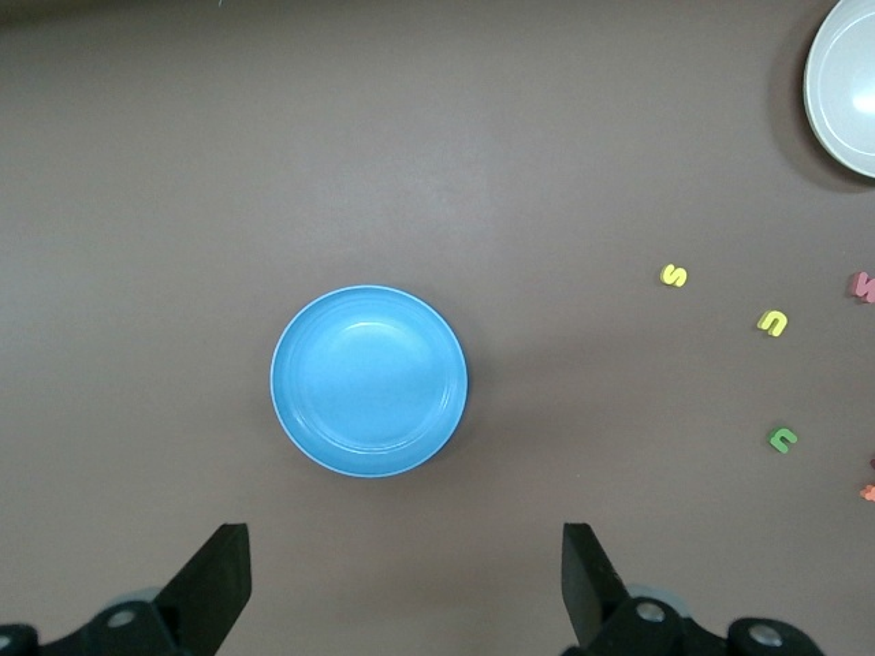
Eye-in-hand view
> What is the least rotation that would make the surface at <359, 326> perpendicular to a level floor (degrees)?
88
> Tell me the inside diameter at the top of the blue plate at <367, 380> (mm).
186
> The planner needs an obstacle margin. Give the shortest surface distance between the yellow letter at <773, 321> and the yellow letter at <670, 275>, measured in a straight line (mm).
92
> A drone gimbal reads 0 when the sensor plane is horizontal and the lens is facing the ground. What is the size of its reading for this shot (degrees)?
6
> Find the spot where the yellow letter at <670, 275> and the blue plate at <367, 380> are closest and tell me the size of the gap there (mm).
219
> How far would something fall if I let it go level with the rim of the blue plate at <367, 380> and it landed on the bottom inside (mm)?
14
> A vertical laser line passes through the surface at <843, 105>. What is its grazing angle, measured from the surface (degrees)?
86
